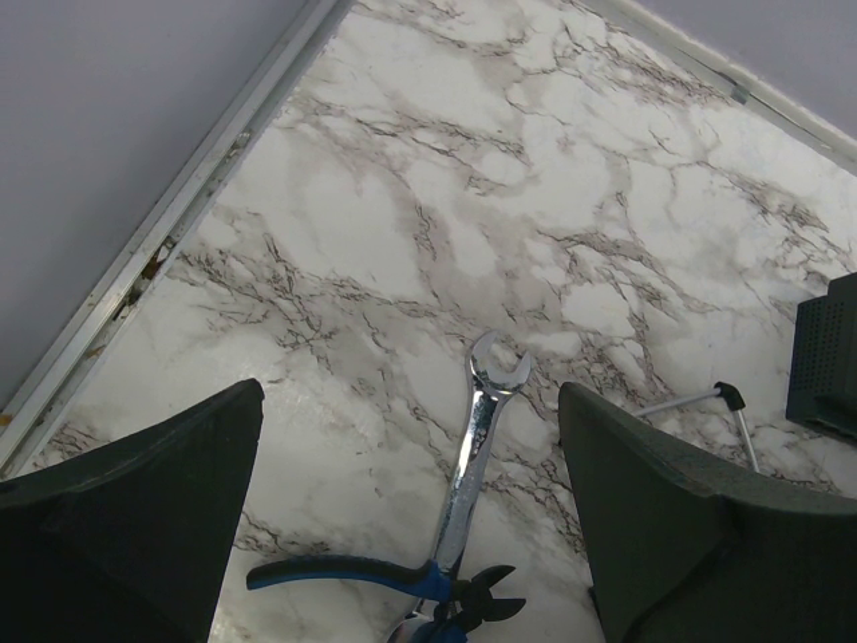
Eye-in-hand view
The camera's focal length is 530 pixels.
If the arm was aimed at the steel wrench seen at [476, 457] but stopped at the metal rail seen at [174, 221], on which side of its target did it miss, right or left?
left
To drag the metal rail seen at [174, 221] away from the steel wrench seen at [476, 457], should I pull it leftward in the picture?
yes
